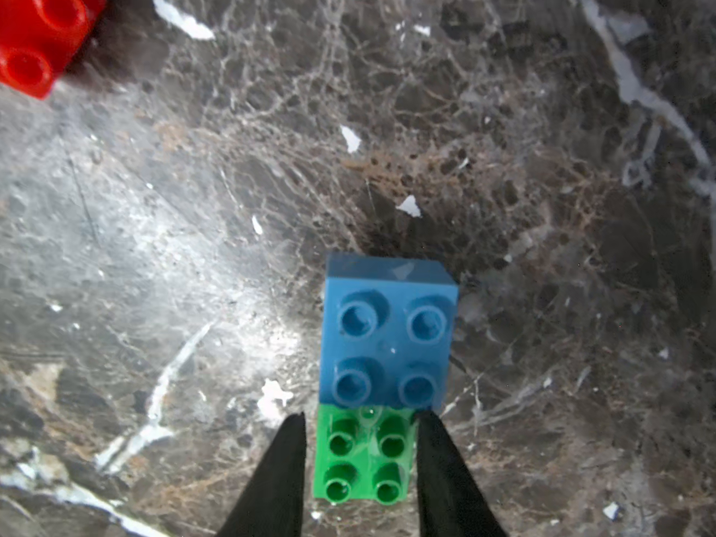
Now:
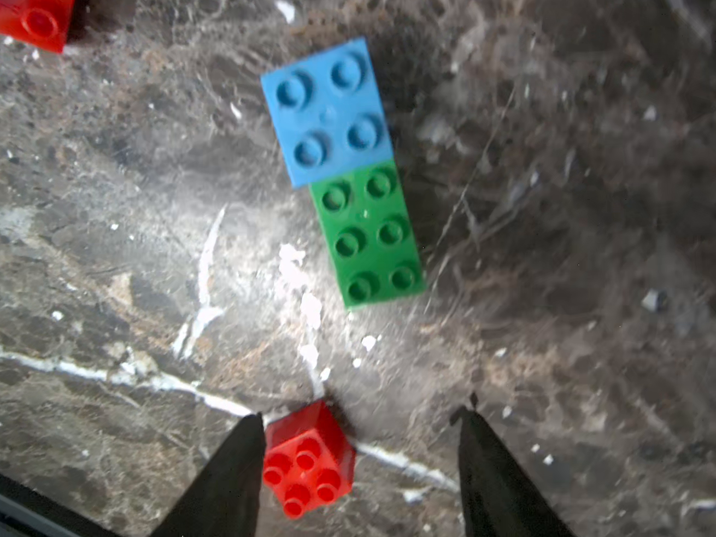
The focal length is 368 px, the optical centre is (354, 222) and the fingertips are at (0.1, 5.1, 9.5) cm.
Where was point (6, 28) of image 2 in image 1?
out of view
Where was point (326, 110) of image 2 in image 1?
[387, 341]
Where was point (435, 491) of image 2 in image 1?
out of view
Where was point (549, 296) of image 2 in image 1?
[525, 490]
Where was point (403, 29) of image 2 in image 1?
[470, 204]
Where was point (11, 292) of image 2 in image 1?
out of view
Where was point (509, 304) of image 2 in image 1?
[487, 489]
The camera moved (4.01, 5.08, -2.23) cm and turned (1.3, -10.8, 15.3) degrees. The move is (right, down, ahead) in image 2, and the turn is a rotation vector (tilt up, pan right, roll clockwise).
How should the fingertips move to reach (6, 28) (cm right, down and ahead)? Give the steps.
Same point in image 1: out of view, so can't triangulate
Depth: about 12.4 cm
Right of the camera: about -11.8 cm
Down from the camera: about -6.1 cm
Offset = (right, down, depth) - fingertips = (-11.8, -6.1, 12.4) - (0.1, 5.1, 9.5) = (-11.9, -11.2, 2.9) cm
Between the fingers? no
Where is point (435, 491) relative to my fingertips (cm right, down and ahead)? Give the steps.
Same point in image 1: out of view, so can't triangulate
Depth: about 17.4 cm
Right of the camera: about 3.8 cm
Down from the camera: about 11.9 cm
Offset = (right, down, depth) - fingertips = (3.8, 11.9, 17.4) - (0.1, 5.1, 9.5) = (3.7, 6.8, 7.9) cm
Between the fingers? no
